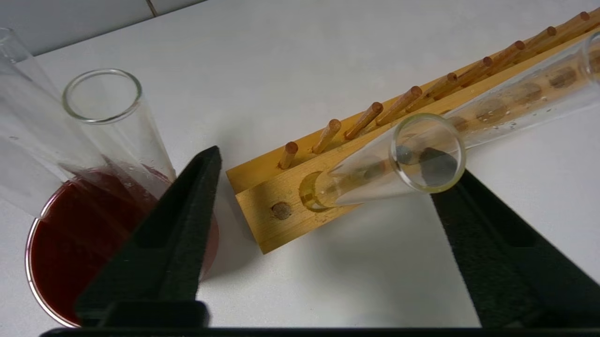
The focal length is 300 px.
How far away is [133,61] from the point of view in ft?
0.838

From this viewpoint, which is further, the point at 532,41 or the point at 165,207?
the point at 532,41

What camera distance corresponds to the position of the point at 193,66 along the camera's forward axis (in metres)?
0.260

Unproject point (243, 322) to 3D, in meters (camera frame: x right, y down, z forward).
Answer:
(-0.040, 0.118, 0.226)

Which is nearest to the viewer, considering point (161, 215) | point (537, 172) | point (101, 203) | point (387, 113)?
point (161, 215)

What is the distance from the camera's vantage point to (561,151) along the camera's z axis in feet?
0.930

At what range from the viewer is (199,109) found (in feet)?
0.832

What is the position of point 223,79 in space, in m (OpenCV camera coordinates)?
(-0.063, -0.075, 0.261)

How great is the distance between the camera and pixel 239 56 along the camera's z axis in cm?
26.7

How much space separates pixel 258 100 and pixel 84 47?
15.4 centimetres

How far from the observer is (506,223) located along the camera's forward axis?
0.273 ft

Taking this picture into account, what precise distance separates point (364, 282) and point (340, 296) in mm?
22

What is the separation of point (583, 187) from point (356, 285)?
0.235 m

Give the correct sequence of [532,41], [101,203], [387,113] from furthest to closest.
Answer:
1. [532,41]
2. [387,113]
3. [101,203]

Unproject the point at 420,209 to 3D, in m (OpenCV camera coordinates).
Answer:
(0.105, 0.037, 0.257)

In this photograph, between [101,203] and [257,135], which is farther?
[257,135]

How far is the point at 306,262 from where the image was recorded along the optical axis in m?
0.239

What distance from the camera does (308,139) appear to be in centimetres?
24.7

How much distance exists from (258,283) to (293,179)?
113mm

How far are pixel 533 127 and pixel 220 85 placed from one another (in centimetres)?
29.4

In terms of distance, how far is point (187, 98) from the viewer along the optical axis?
0.835 feet

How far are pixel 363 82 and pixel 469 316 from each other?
8.51 inches

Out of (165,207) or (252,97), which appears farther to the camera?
(252,97)
